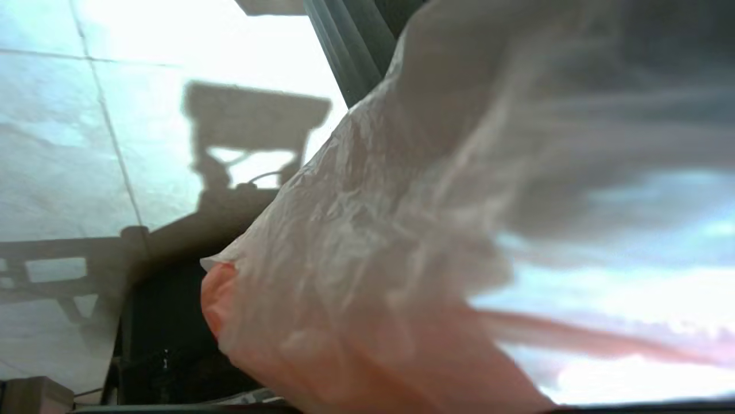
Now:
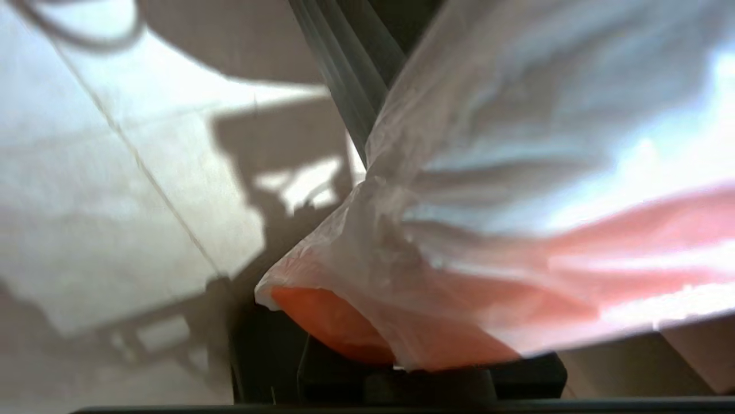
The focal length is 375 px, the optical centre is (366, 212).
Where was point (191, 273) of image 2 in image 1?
[111, 217]
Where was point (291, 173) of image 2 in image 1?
[246, 154]
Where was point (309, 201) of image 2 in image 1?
[253, 180]
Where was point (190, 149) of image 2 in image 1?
[156, 102]
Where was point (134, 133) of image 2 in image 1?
[106, 70]
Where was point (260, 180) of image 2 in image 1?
[214, 150]
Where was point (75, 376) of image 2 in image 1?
out of view
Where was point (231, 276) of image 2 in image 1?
[151, 229]
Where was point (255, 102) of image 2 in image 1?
[235, 81]
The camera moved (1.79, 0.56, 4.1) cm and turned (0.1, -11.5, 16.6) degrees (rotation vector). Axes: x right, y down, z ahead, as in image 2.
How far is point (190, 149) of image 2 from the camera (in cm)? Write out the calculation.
Match in image 1: (156, 102)
Lens distortion: small
Without the rotation = (156, 102) rotated by (-0.1, 11.5, -16.6) degrees = (225, 161)
Parallax in x = 225 - 190 = 35 px
Pixels from centre = 225 - 366 = -141 px
Depth = (focal length × move right - pixels from centre × move ahead) / parallax = (375 × 1.79 - (-141) × 4.1) / 35 = (671.25 - (-578.1)) / 35 = 1249.35 / 35 = 35.7 cm
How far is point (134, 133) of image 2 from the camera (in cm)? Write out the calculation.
Match in image 1: (106, 70)
Lens distortion: small
Without the rotation = (106, 70) rotated by (-0.1, 11.5, -16.6) degrees = (179, 148)
Parallax in x = 179 - 134 = 45 px
Pixels from centre = 179 - 366 = -187 px
Depth = (focal length × move right - pixels from centre × move ahead) / parallax = (375 × 1.79 - (-187) × 4.1) / 45 = (671.25 - (-766.7)) / 45 = 1437.95 / 45 = 32.0 cm
